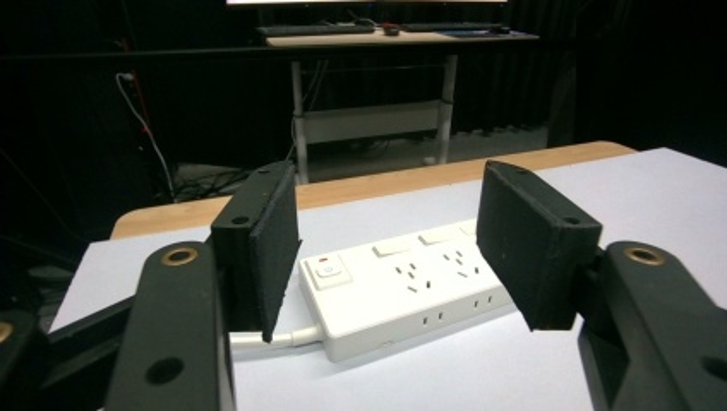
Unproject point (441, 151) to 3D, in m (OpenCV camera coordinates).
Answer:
(0.437, -0.307, 2.097)

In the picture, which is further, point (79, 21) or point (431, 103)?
point (431, 103)

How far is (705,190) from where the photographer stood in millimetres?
473

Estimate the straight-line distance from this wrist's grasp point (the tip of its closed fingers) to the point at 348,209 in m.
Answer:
0.322

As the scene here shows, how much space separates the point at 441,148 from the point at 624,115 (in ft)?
3.046

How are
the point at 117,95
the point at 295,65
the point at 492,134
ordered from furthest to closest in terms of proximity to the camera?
1. the point at 492,134
2. the point at 295,65
3. the point at 117,95

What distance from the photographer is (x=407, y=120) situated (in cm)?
203.7

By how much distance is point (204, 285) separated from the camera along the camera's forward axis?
0.066 metres

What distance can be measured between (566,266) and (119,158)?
61.53 inches

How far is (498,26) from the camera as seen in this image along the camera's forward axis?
5.285ft

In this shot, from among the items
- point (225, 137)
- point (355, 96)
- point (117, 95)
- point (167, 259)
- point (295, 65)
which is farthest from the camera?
point (355, 96)

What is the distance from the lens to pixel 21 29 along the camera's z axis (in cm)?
108.1

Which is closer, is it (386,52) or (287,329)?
(287,329)

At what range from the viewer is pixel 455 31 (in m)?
1.527

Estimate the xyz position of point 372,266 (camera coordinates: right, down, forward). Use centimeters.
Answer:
(0.7, 4.9, 30.2)

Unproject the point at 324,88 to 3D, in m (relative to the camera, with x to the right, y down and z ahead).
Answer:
(-0.228, -0.693, 2.186)

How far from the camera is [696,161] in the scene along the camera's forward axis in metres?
0.557

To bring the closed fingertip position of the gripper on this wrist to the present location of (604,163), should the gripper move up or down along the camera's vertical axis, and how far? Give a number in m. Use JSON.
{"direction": "up", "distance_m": 0.065}

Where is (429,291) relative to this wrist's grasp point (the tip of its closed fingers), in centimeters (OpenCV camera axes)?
(3.9, 6.2, 16.6)

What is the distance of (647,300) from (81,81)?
1.537 meters

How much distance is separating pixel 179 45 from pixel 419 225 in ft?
5.889

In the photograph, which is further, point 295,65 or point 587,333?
point 295,65

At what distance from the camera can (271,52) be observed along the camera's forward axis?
108.0cm

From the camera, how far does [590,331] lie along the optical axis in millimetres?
74

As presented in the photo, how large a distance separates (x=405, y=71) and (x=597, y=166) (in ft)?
6.188

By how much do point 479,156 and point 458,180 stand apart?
1.949 m

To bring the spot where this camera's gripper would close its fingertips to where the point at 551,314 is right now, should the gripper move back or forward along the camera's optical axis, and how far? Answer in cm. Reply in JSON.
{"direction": "back", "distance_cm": 2.9}
